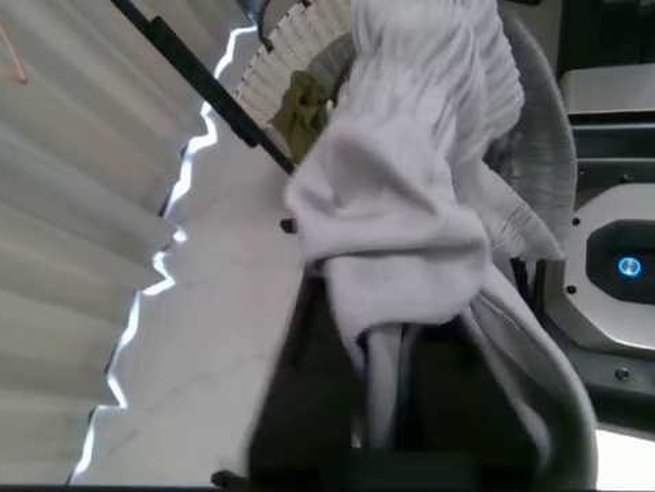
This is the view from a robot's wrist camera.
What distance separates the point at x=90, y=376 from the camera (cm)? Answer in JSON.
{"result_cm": 136}
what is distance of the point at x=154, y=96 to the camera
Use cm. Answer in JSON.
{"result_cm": 154}
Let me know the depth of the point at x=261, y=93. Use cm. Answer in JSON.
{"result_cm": 107}
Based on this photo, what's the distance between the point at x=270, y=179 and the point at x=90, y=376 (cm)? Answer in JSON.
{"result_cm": 83}
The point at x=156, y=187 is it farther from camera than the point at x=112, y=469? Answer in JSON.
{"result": true}
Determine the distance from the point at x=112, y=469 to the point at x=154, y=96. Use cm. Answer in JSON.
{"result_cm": 120}
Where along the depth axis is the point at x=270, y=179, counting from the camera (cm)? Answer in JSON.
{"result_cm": 149}
